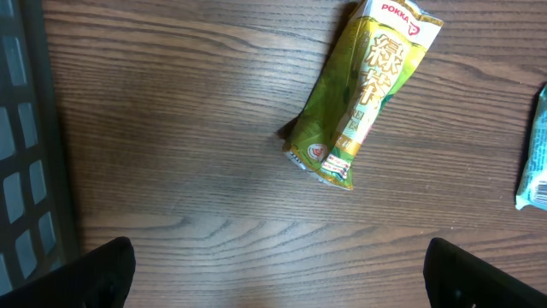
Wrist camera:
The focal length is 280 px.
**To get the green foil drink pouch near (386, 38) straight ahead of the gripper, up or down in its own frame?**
up

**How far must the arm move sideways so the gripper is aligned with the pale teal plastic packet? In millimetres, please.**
right: 255

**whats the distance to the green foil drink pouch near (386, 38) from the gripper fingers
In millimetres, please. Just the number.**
149

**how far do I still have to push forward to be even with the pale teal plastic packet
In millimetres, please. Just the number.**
159

